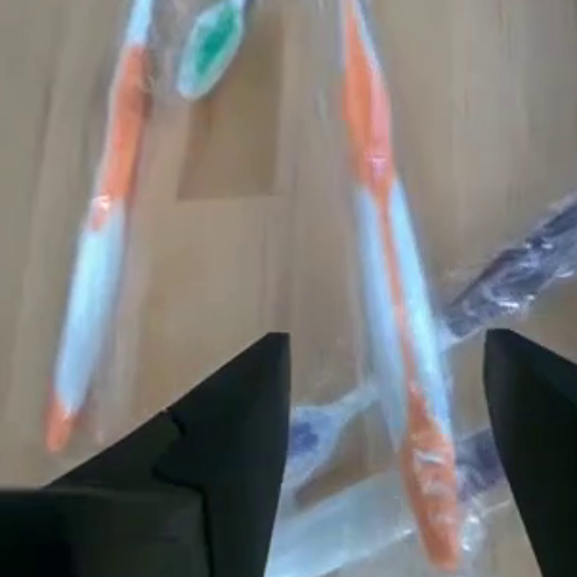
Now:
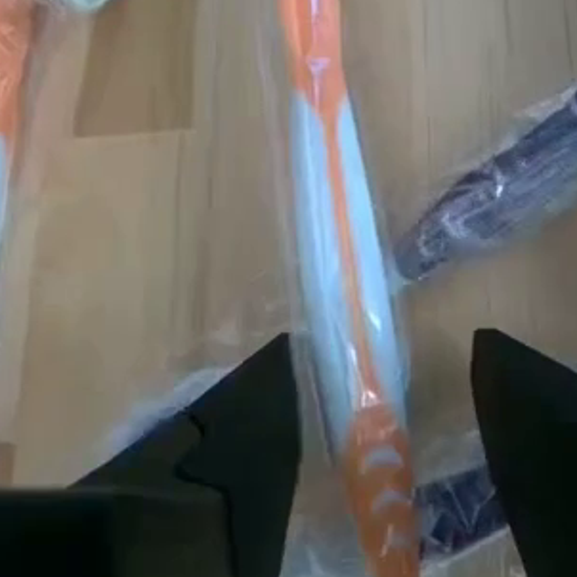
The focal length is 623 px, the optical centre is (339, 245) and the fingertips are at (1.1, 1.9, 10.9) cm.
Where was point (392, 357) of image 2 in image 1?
[441, 395]
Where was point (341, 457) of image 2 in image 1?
[397, 454]
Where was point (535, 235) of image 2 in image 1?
[558, 298]
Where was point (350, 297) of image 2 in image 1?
[403, 340]
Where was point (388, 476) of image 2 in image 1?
[434, 471]
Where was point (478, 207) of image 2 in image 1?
[512, 278]
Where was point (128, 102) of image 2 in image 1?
[224, 171]
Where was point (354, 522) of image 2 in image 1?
[407, 506]
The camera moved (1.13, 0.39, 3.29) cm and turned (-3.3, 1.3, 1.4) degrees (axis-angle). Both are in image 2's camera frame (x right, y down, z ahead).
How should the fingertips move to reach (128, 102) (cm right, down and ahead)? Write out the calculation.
Same point in image 1: (224, 171)
Lens distortion: small
Without the rotation = (224, 171) rotated by (3.3, -1.3, -1.4) degrees = (206, 137)
Shift in x = 206 - 128 = 78 px
Pixels from centre = 206 - 339 = -133 px
Depth = (focal length * move right - pixels from centre * move ahead) / shift = (623 * 1.13 - (-133) * 3.29) / 78 = (703.99 - (-437.57)) / 78 = 1141.56 / 78 = 14.6 cm
Right of the camera = (x - centre x) * depth / focal length = (128 - 339) * 14.6 / 623 = -4.9 cm
Down from the camera = (y - centre y) * depth / focal length = (102 - 245) * 14.6 / 623 = -3.4 cm
Offset = (right, down, depth) - fingertips = (-4.9, -3.4, 14.6) - (1.1, 1.9, 10.9) = (-6.0, -5.3, 3.7) cm
Would closing now pinch that exact spot? no
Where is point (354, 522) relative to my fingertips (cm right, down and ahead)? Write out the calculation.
Same point in image 1: (407, 506)
Lens distortion: small
Without the rotation = (407, 506) rotated by (3.3, -1.3, -1.4) degrees = (397, 463)
Shift in y = 463 - 522 = -59 px
Pixels from centre = 463 - 245 = 218 px
Depth = (focal length * move down - pixels from centre * move ahead) / shift = (623 * 0.39 - 218 * 3.29) / (-59) = (242.97 - 717.22) / (-59) = -474.25 / (-59) = 8.0 cm
Right of the camera = (x - centre x) * depth / focal length = (354 - 339) * 8.0 / 623 = 0.2 cm
Down from the camera = (y - centre y) * depth / focal length = (522 - 245) * 8.0 / 623 = 3.6 cm
Offset = (right, down, depth) - fingertips = (0.2, 3.6, 8.0) - (1.1, 1.9, 10.9) = (-0.9, 1.7, -2.9) cm
Would closing now pinch that exact spot? maybe
